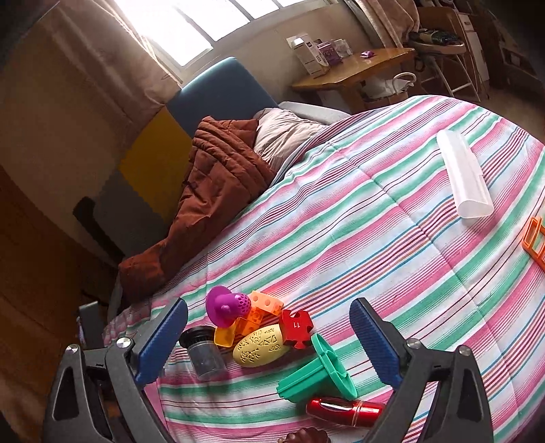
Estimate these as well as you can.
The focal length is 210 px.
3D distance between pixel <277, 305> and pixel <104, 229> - 1180 millimetres
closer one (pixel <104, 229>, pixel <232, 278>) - pixel <232, 278>
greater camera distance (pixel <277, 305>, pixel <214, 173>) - pixel <214, 173>
